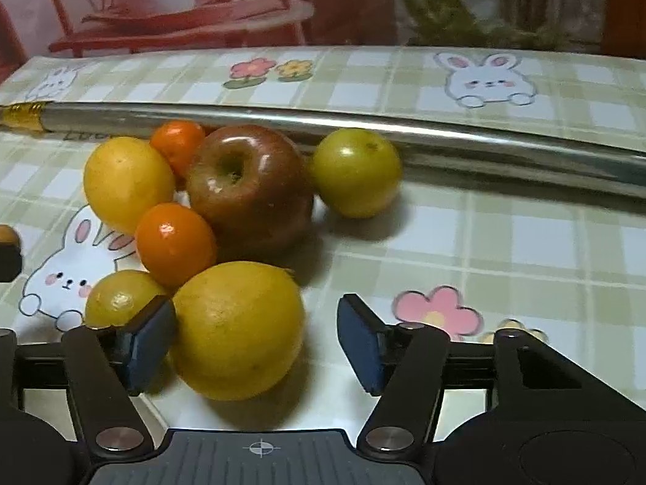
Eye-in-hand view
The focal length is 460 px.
**the depth at the yellow fruit seen at (241,311)? Answer in cm. Answer in a sentence.**
As far as I can tell, the yellow fruit seen at (241,311) is 15.8 cm from the camera.

**In the real world, how wide is the yellow-green fruit seen at (357,170)? Answer in cm. Answer in a sentence.**
The span of the yellow-green fruit seen at (357,170) from edge to edge is 4.7 cm.

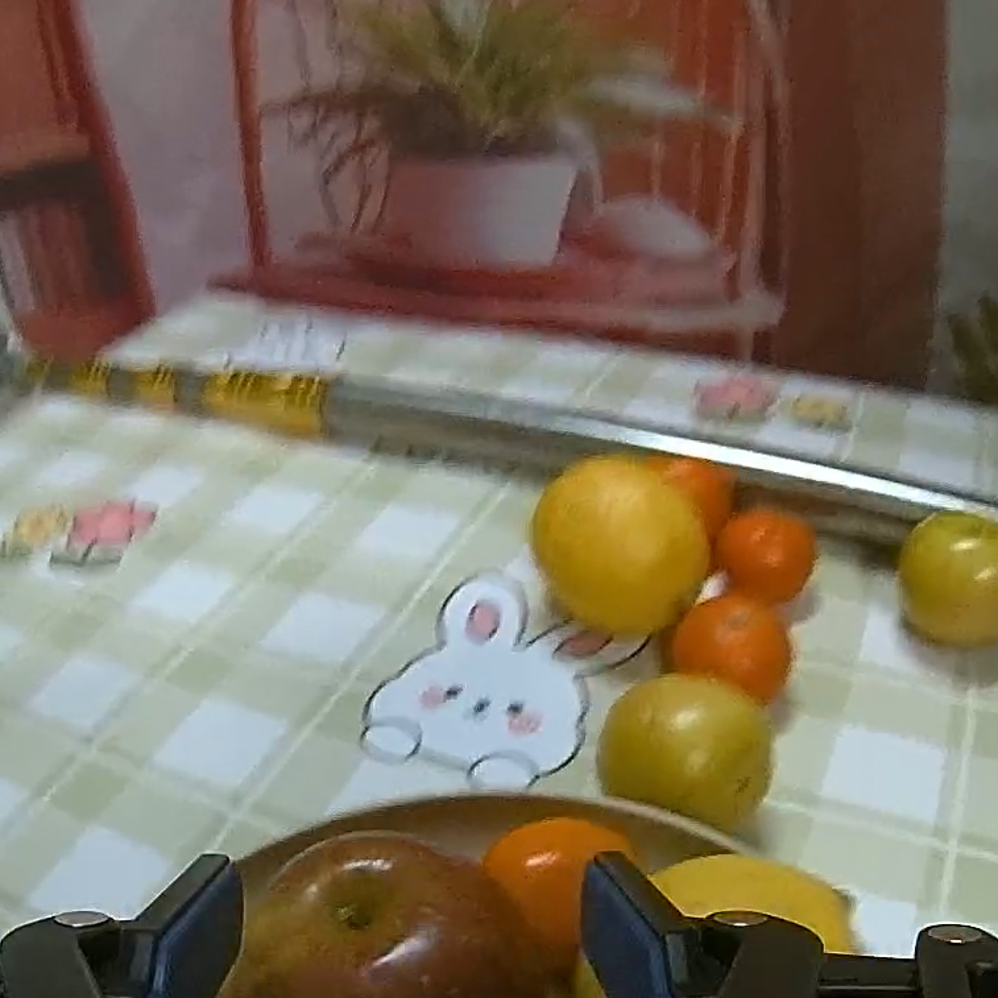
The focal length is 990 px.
**the depth at the apple? Answer in cm. Answer in a sentence.**
As far as I can tell, the apple is 13.1 cm from the camera.

**In the real world, how wide is the lemon seen at (622,557)? Answer in cm. Answer in a sentence.**
The span of the lemon seen at (622,557) from edge to edge is 5.9 cm.

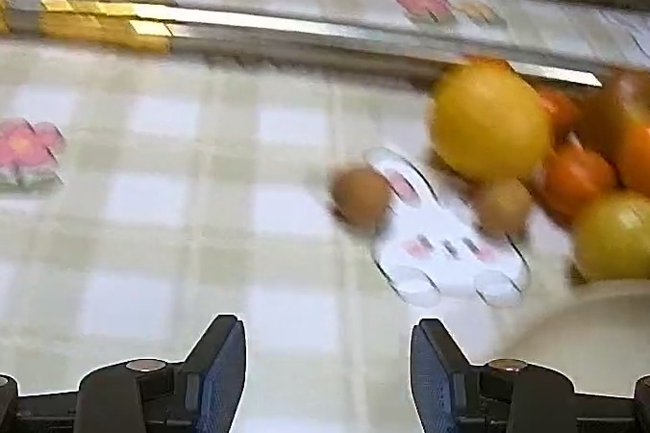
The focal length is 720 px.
**the depth at the cream plate? Answer in cm. Answer in a sentence.**
As far as I can tell, the cream plate is 27.3 cm from the camera.

**In the real world, how wide is the small brown round fruit seen at (362,195)? Answer in cm. Answer in a sentence.**
The span of the small brown round fruit seen at (362,195) from edge to edge is 2.8 cm.

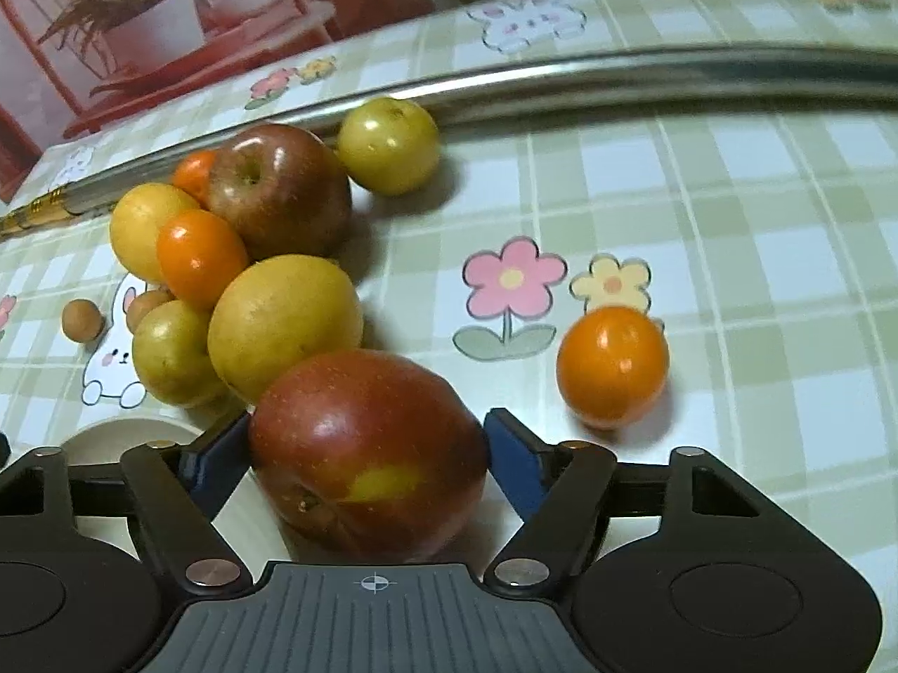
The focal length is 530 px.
**the depth at the round yellow fruit seen at (285,310)? Answer in cm. Answer in a sentence.**
As far as I can tell, the round yellow fruit seen at (285,310) is 17.1 cm from the camera.

**In the real world, how wide is the large red apple seen at (367,449)? Answer in cm. Answer in a sentence.**
The span of the large red apple seen at (367,449) from edge to edge is 5.8 cm.

